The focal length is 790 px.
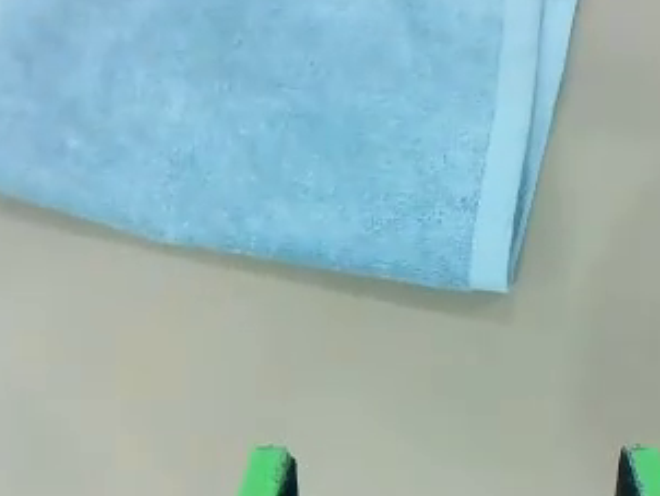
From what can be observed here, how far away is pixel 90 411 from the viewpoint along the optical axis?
446 mm

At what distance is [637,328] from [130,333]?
275mm

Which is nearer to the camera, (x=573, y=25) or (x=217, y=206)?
(x=573, y=25)

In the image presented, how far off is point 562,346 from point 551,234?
5.6 centimetres

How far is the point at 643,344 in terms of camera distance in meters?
0.373

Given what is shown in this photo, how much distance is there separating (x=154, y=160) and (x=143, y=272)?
62 millimetres

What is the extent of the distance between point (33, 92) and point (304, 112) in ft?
0.559

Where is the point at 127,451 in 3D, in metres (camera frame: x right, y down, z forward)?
(-0.119, 0.116, 0.441)

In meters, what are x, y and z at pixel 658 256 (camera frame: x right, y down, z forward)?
(0.163, 0.004, 0.370)

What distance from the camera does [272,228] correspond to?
1.353 ft

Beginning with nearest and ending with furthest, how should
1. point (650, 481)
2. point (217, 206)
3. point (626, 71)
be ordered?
point (650, 481), point (626, 71), point (217, 206)

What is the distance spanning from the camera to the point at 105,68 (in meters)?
0.435

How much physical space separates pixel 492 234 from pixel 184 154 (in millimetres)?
170

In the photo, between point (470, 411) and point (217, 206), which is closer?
point (470, 411)

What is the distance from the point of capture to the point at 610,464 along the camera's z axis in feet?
1.238

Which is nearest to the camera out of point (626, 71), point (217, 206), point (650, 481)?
point (650, 481)

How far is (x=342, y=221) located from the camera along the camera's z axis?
404 mm

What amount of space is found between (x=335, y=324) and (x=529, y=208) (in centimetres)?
11.6

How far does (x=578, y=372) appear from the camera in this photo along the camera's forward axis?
38.1 centimetres

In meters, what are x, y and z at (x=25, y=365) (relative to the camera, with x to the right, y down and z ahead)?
(-0.187, 0.069, 0.457)

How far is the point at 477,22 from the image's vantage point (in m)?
0.387

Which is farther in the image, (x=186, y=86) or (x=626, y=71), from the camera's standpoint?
(x=186, y=86)

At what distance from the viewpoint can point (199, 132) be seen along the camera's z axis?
422 millimetres
